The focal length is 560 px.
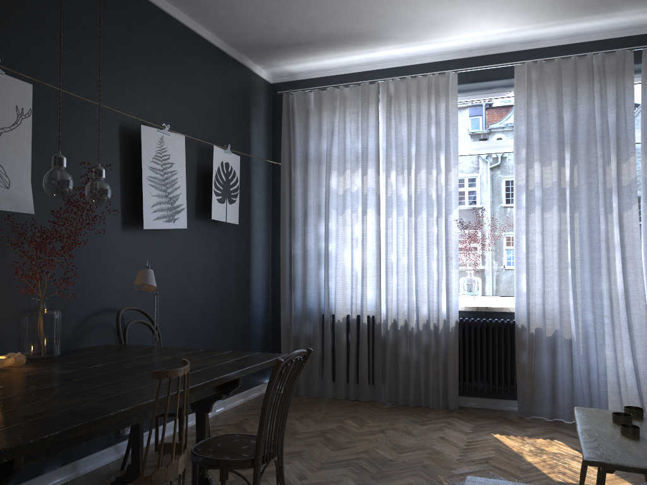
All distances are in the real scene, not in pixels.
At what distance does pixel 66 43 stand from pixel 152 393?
7.16 feet

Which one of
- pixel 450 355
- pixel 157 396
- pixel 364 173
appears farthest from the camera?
pixel 364 173

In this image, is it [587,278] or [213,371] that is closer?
[213,371]

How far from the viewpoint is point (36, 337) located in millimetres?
2541

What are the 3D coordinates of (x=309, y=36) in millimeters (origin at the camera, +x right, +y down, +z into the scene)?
(-113, -1713, 4458)

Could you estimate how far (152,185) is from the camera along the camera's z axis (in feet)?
11.9

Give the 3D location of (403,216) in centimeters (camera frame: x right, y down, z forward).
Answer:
(68, -30, 473)

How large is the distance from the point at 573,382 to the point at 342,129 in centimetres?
278

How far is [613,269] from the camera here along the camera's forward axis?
4.09 meters

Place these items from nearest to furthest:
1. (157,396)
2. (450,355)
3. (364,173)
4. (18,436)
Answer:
(18,436) < (157,396) < (450,355) < (364,173)

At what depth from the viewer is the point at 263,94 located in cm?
530

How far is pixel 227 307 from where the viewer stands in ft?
15.2

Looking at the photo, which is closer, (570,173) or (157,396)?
(157,396)

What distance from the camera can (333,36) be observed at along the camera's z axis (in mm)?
4471

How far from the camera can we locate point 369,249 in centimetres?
489

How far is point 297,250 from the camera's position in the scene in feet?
16.9

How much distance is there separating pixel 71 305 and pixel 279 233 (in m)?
2.50

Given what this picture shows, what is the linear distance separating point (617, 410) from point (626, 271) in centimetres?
101

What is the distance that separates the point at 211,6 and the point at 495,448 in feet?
11.7

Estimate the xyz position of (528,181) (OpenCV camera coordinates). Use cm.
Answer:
(159, -54, 435)

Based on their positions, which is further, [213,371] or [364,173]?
[364,173]

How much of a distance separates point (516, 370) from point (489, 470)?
1373 millimetres

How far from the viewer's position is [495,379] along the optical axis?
461cm
